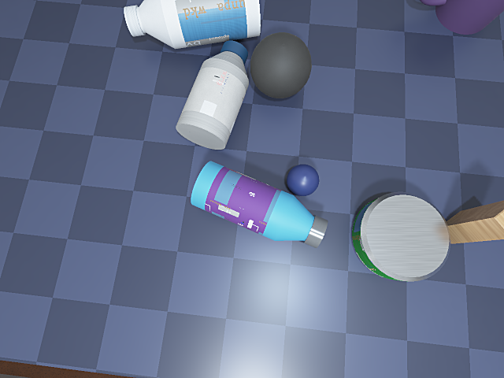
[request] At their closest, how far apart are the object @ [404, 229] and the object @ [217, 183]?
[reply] 0.032 metres.
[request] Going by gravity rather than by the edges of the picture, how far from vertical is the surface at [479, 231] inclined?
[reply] 0°.
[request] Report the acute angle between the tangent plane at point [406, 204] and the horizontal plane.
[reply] 0°.
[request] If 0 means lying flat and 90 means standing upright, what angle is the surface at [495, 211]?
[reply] 89°.
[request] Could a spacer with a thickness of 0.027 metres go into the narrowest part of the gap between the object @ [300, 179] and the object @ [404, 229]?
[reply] Yes.
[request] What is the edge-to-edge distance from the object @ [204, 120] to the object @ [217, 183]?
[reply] 0.021 metres.
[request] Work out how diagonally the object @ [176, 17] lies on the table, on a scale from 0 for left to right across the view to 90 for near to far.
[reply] 10°.
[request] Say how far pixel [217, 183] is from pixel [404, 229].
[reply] 0.181 metres.
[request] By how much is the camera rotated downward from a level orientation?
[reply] 76°.
